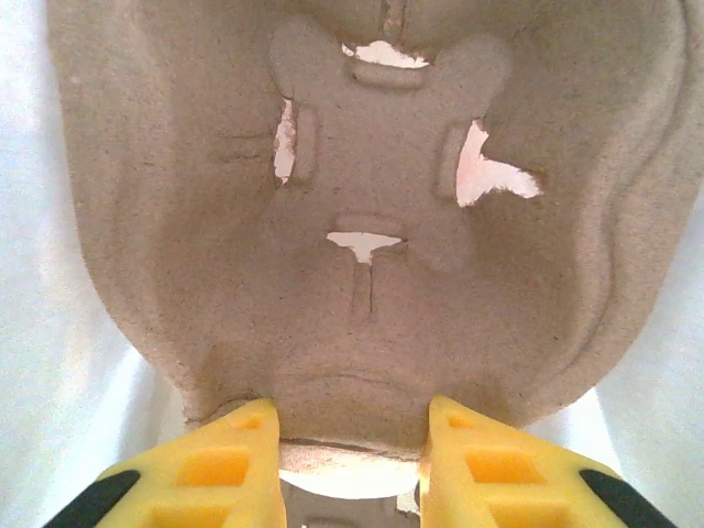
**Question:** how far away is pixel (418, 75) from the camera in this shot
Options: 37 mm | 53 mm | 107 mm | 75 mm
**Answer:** 107 mm

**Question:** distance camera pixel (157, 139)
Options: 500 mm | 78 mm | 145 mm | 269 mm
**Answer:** 78 mm

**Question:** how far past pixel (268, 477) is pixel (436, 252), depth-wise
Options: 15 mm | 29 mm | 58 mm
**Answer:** 58 mm

